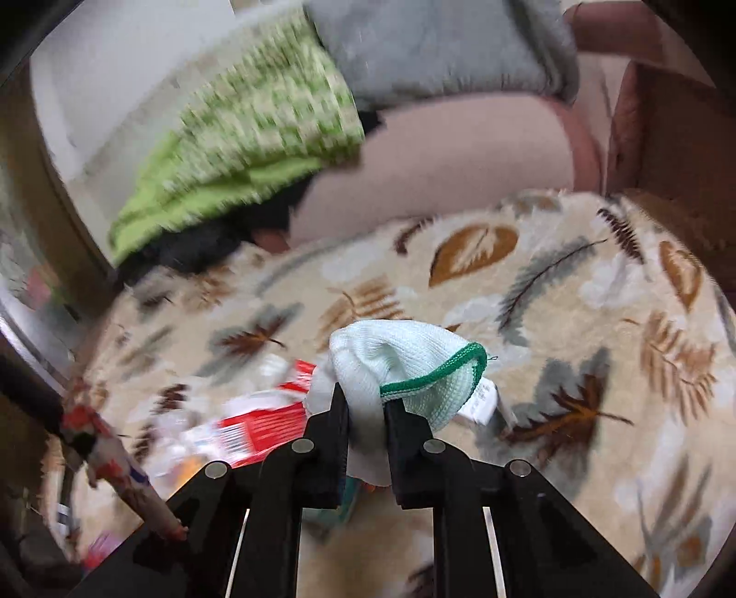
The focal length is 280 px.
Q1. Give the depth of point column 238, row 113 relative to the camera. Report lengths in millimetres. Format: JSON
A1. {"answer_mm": 416}

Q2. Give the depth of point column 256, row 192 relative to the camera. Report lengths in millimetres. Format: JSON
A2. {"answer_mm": 478}

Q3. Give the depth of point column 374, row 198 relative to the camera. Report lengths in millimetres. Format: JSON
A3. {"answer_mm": 474}

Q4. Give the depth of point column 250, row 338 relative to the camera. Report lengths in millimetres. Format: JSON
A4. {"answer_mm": 361}

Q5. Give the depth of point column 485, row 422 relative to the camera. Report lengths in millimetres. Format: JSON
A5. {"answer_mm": 187}

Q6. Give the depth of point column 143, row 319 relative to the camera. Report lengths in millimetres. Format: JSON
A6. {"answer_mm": 508}

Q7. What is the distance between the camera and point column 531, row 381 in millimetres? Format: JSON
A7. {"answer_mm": 212}

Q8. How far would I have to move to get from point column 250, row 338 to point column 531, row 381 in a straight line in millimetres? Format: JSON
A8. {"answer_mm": 337}

